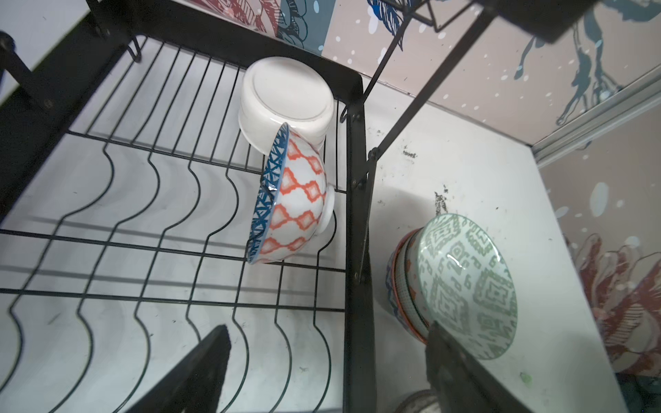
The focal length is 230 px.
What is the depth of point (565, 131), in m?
0.52
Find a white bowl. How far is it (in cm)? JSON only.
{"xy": [285, 92], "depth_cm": 24.5}
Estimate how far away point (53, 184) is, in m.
0.21
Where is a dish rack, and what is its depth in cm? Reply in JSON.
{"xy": [132, 167], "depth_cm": 23.2}
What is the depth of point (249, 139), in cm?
26.0
